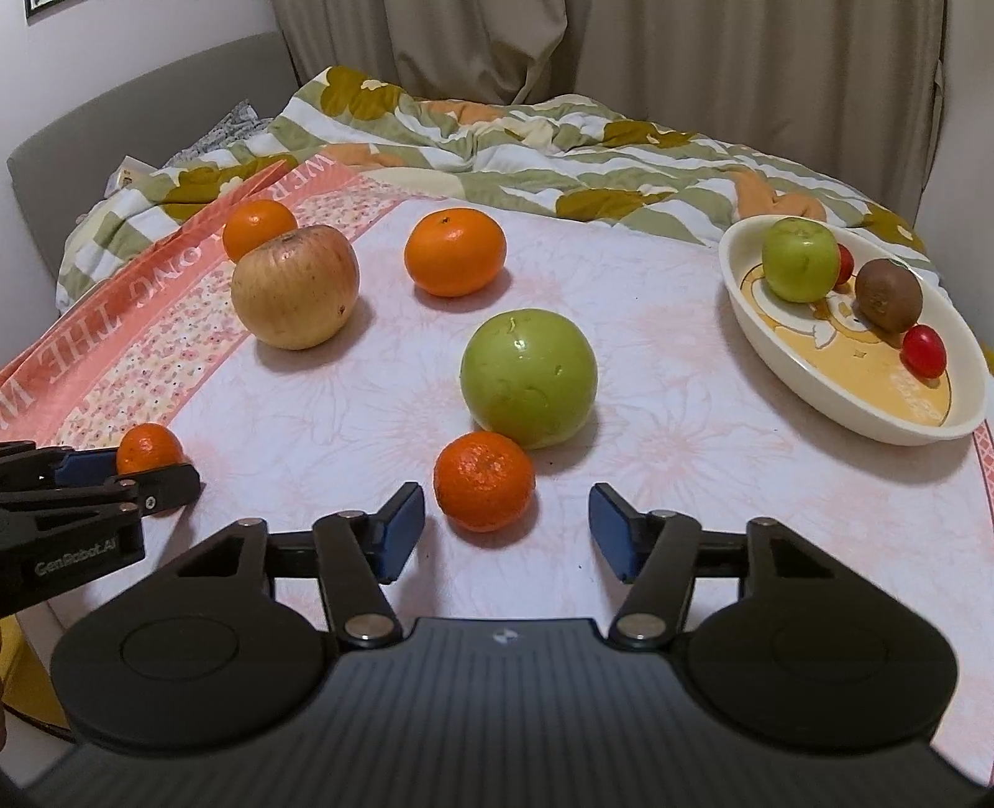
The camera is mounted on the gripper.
**Question:** Suppose the frame gets spun around a half turn. Would the kiwi then be to the left or right of the green apple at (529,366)?
**Answer:** Left

**Question:** For a narrow frame that holds only half the photo, right or left, which half should go in so the part of the white oval bowl at (740,250) is included?
**Answer:** Right

**Question:** If this image were split down the middle into two tiles, which tile would lack the part of the white oval bowl at (740,250), right or left?
**Answer:** Left

**Question:** Suppose a detector swapped the horizontal pixel positions of the smaller orange fruit at (484,475) and the kiwi, with x growing rightward. Would the x-value it gives the kiwi be too large or too small?
**Answer:** Too small

**Question:** If you swept your eyes up from the bottom edge of the picture, which of the smaller orange fruit at (484,475) or the kiwi would you come to first?
**Answer:** The smaller orange fruit

